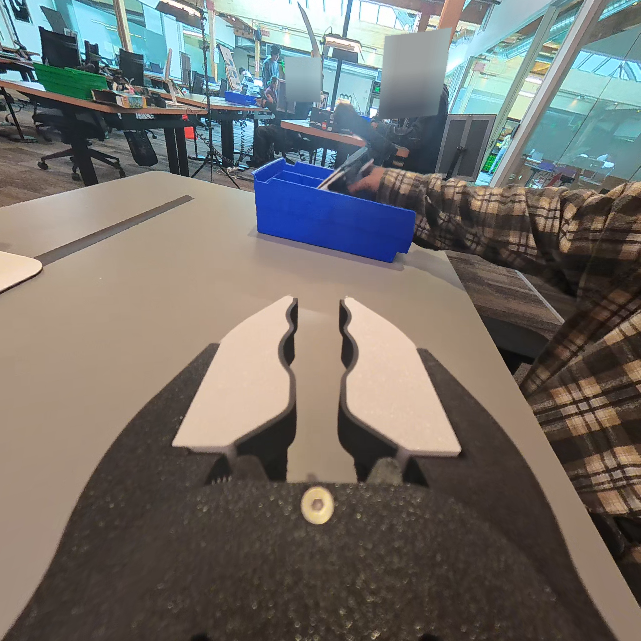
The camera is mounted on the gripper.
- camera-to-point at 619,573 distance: 0.18 metres
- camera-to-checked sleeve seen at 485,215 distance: 0.43 metres
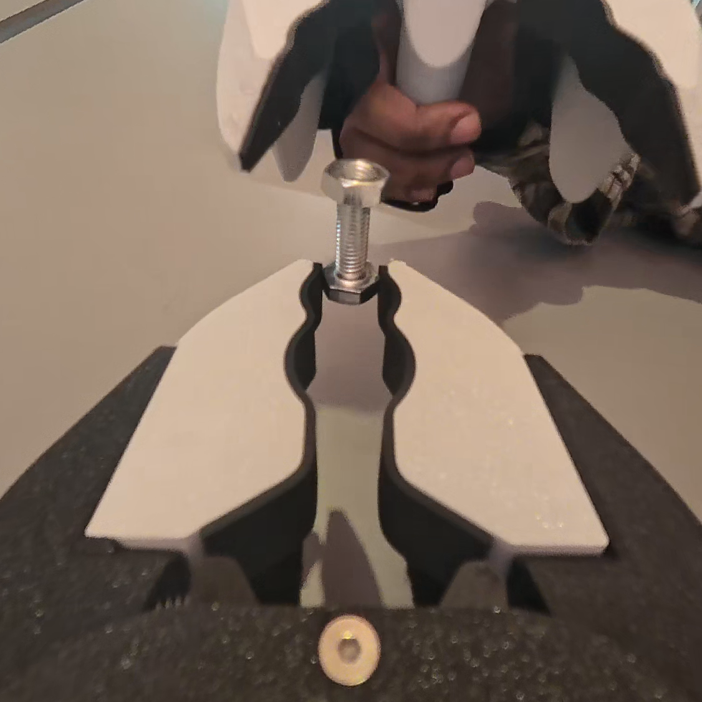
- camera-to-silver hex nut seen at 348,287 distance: 0.12 metres
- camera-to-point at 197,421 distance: 0.08 metres
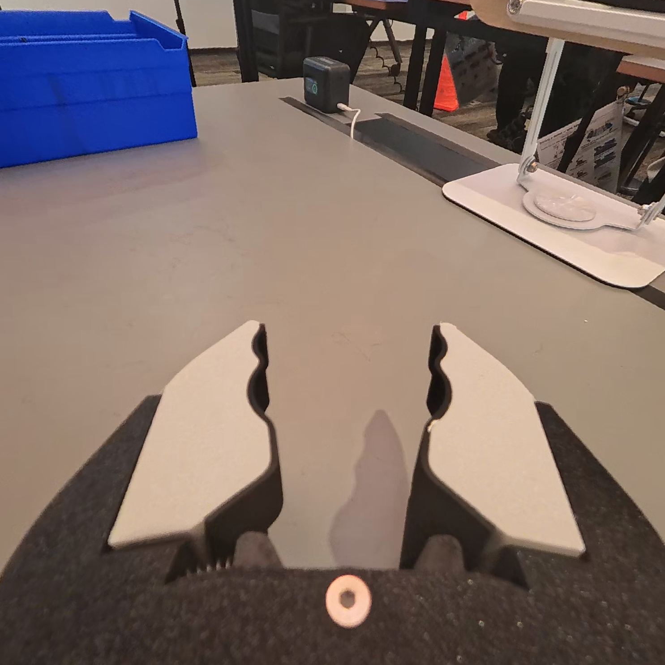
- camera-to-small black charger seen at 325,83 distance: 0.58 metres
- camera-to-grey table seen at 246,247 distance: 0.32 metres
